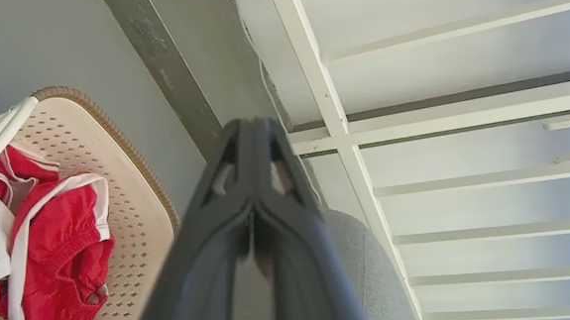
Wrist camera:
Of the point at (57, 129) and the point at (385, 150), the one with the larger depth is the point at (385, 150).
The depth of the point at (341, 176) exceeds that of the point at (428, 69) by 0.219 m.
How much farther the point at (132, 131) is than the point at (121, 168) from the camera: 0.216 m.
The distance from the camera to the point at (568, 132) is 1.105 m.
